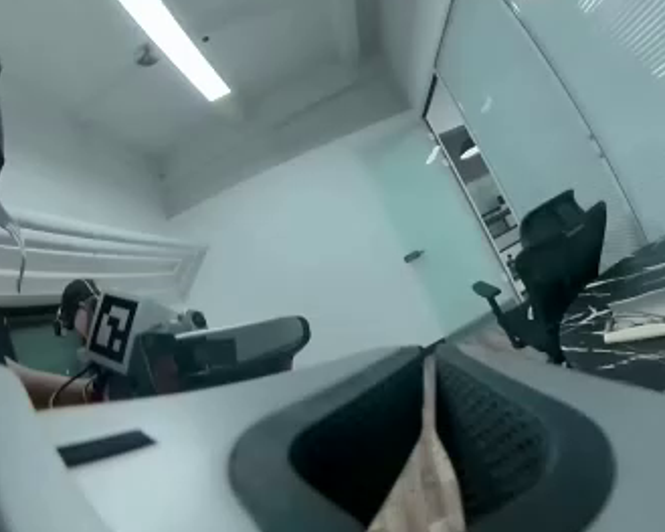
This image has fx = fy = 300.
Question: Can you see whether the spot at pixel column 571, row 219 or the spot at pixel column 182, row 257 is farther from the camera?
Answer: The spot at pixel column 182, row 257.

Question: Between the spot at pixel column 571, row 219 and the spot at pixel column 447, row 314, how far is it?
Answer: 2.09 metres.

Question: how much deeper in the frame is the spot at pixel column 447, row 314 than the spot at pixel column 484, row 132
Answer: 1.07 metres.

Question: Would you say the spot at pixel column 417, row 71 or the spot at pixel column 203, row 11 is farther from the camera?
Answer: The spot at pixel column 417, row 71.

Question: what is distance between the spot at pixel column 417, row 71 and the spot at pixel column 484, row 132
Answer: 1.14 metres.

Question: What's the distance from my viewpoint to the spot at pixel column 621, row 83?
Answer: 0.63 metres.

